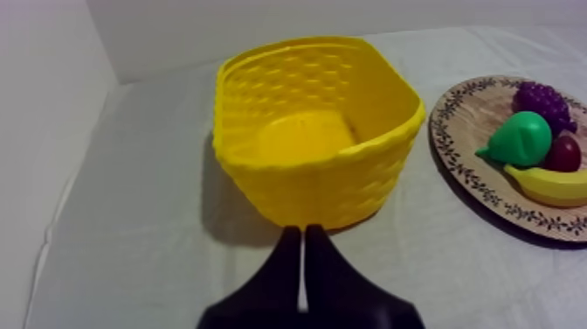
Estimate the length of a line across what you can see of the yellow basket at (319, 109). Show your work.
Actual size ≈ 17.6 cm
Opposite edges: (214, 128), (415, 135)
Size in the image = sqrt((415 - 214)^2 + (135 - 128)^2) = 201 px
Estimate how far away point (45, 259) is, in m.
0.349
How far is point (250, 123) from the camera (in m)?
0.440
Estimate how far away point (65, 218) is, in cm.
39.9
